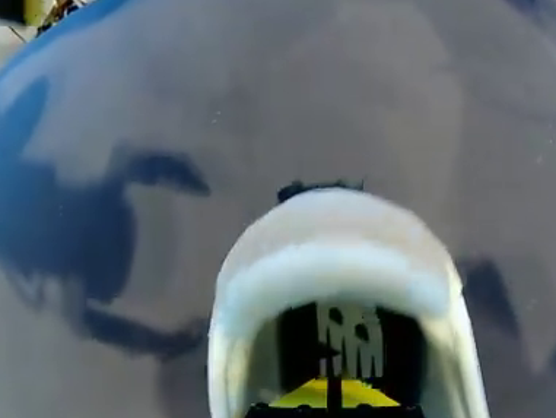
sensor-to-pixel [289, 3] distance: 0.215 metres
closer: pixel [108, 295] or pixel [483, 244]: Pixel [483, 244]
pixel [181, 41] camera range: 0.220 metres
